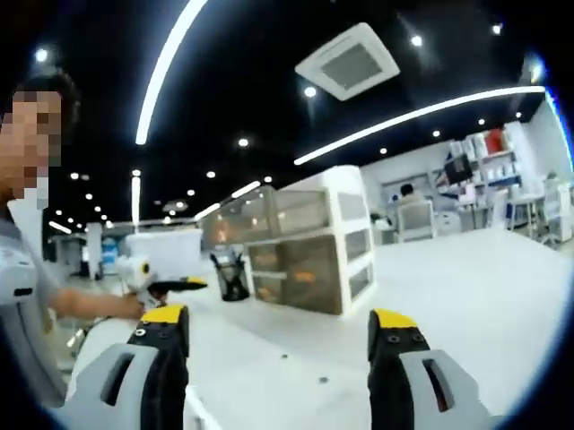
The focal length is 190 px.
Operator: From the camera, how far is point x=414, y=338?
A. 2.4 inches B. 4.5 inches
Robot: A
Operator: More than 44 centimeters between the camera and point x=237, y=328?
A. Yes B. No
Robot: B
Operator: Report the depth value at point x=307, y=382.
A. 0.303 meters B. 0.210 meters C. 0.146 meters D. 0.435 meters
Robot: C
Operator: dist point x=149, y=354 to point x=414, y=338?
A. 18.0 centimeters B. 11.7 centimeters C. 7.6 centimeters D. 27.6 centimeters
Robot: B
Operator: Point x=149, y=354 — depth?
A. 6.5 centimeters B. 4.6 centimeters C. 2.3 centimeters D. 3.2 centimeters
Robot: B
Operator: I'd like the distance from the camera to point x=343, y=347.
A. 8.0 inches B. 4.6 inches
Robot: A
